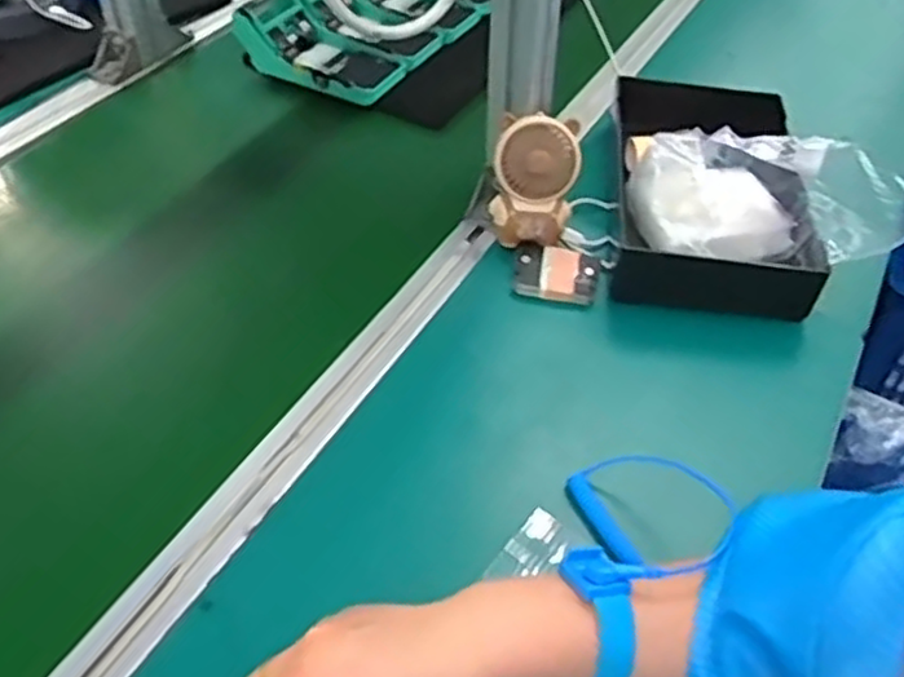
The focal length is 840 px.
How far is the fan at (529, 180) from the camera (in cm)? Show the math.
Endpoints: (541, 113), (528, 242)
Actual size ≈ 10.5 cm
Size in pixels = sqrt((541 - 528)^2 + (242 - 113)^2) = 130 px
Distance from the camera = focal length * actual size / size in pixels = 840 * 10.5 / 130 = 67.8 cm
